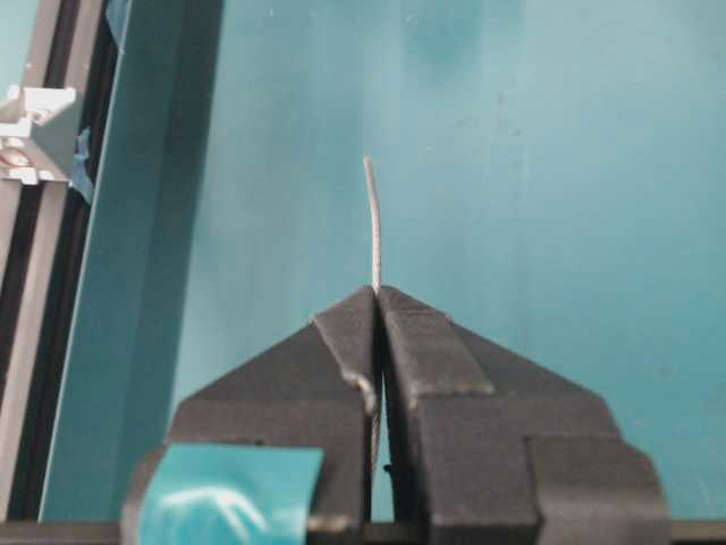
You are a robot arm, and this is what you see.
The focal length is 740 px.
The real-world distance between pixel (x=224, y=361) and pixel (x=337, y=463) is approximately 0.16 meters.
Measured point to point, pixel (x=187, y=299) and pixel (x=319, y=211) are 0.05 meters apart.
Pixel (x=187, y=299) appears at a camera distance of 0.24 meters.
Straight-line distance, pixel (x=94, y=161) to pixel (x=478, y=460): 0.18 meters.
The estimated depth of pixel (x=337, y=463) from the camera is 0.08 meters.
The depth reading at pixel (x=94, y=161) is 0.23 meters.
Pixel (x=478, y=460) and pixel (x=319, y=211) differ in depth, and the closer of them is pixel (x=478, y=460).
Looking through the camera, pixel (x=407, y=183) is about 0.25 meters away.
